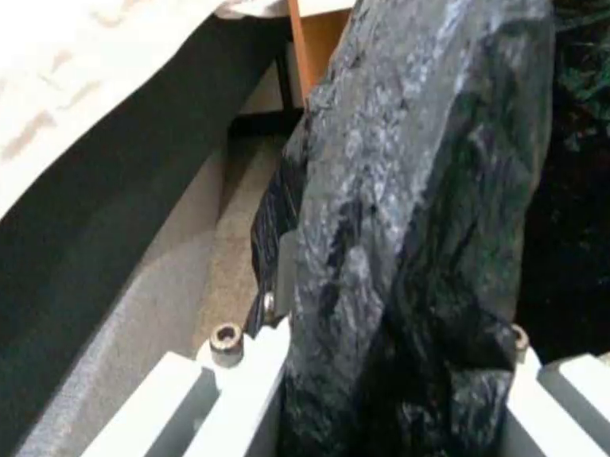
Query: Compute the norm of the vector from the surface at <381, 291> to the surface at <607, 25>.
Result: Close to 13.5 centimetres.
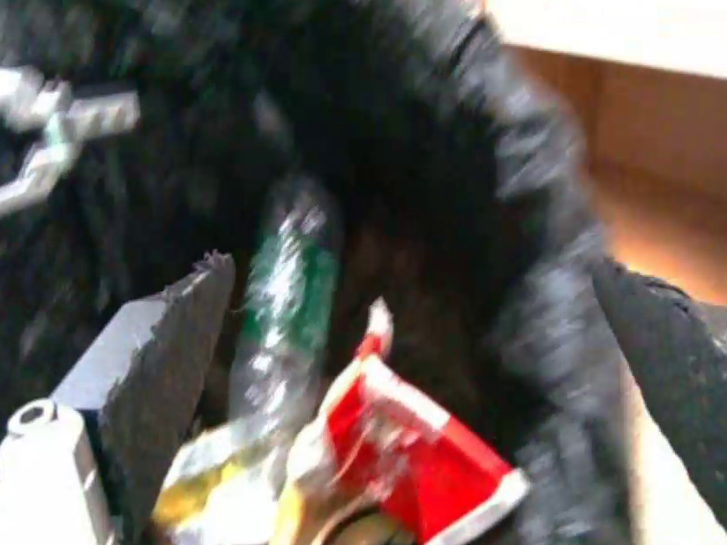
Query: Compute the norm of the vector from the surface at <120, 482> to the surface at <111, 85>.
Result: Close to 21.6 centimetres.
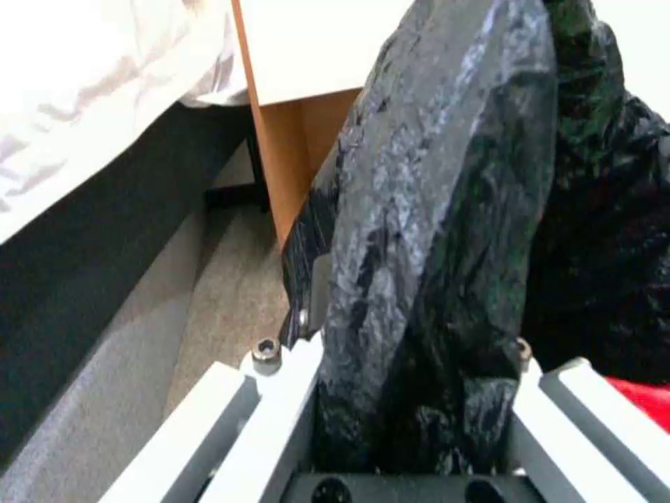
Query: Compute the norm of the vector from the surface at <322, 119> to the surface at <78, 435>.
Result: Close to 69.8 centimetres.
